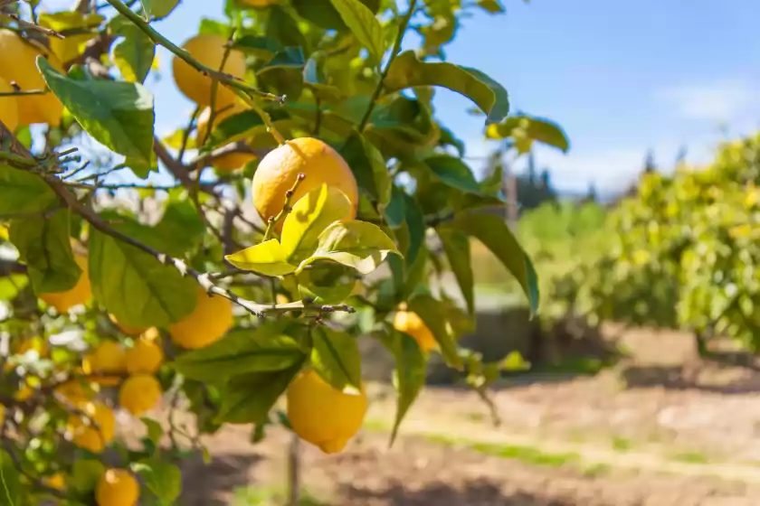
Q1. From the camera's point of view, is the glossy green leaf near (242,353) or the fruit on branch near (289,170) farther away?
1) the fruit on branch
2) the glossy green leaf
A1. 2)

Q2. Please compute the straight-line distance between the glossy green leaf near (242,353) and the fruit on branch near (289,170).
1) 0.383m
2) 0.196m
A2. 2)

